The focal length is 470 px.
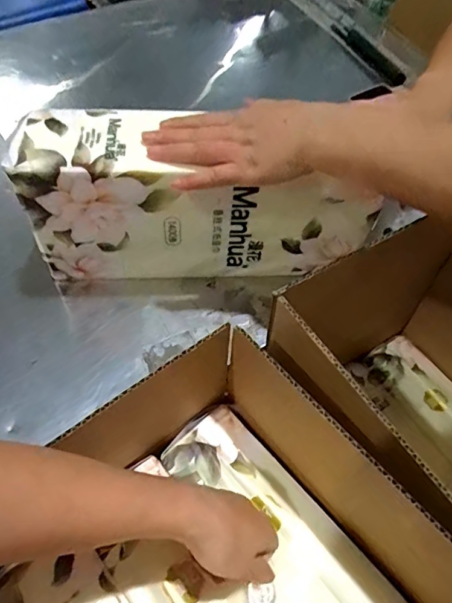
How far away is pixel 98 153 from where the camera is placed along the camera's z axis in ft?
1.365

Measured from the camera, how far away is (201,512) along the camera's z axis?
0.317 m

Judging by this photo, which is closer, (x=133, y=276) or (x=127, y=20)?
(x=133, y=276)

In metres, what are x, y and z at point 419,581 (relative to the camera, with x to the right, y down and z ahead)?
(0.153, 0.221, 0.373)

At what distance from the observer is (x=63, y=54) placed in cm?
84.6

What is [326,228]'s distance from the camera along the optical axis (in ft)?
1.584

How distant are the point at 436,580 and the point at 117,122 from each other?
0.471 metres

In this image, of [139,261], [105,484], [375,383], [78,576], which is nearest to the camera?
[105,484]

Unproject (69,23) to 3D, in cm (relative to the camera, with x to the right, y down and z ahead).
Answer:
(-27.2, -48.3, 81.9)

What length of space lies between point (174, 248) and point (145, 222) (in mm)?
49

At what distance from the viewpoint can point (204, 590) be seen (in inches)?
15.62

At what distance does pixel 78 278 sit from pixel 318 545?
1.193ft

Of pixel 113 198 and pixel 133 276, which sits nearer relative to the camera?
pixel 113 198

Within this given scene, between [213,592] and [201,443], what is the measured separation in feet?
0.412

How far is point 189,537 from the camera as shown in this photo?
0.313m

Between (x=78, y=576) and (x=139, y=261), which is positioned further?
(x=139, y=261)

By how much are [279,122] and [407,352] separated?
451 millimetres

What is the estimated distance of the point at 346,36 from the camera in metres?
0.832

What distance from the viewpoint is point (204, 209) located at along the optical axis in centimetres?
45.0

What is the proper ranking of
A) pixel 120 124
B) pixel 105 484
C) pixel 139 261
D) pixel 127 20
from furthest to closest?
pixel 127 20
pixel 139 261
pixel 120 124
pixel 105 484

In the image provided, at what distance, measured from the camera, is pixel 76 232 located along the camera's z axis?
0.467 m

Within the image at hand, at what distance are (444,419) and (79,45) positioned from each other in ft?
2.819

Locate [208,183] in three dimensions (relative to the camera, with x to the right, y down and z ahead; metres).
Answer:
(-0.015, -0.100, 0.403)
